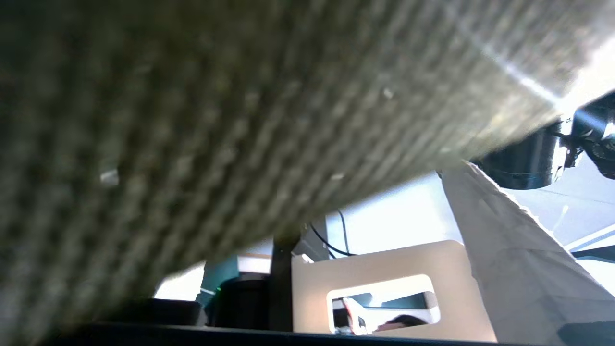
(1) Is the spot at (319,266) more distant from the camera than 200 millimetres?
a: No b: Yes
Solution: b
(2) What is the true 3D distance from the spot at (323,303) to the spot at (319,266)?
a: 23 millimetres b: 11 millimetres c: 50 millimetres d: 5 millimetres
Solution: c
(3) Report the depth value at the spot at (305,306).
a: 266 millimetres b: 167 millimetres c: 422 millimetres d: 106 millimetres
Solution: c
